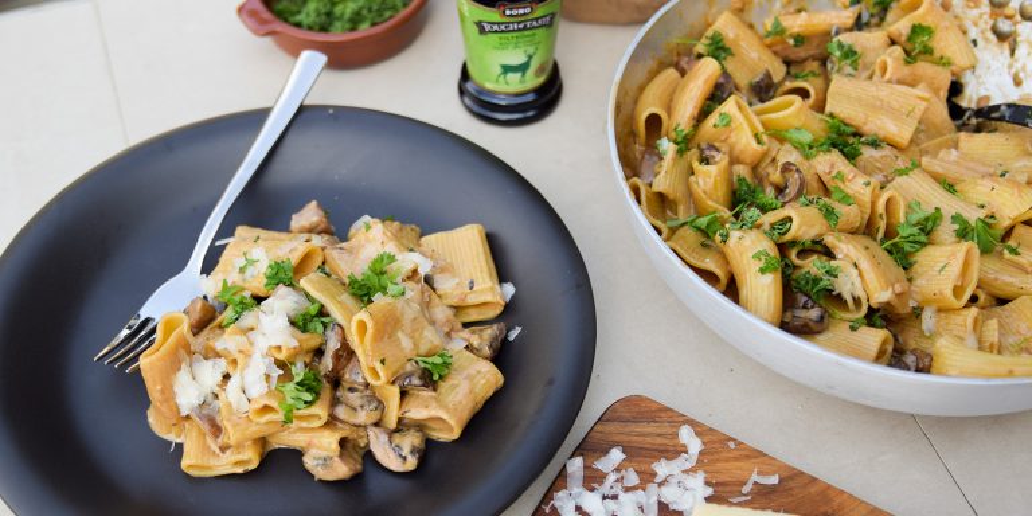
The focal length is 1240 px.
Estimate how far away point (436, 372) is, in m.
0.51
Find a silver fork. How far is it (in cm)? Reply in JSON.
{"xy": [192, 270], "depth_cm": 55.6}
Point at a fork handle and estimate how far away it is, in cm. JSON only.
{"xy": [262, 147], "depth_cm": 59.1}
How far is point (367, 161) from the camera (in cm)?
59.6
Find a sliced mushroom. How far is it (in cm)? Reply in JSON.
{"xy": [333, 464], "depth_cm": 49.3}
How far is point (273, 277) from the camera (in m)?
0.53
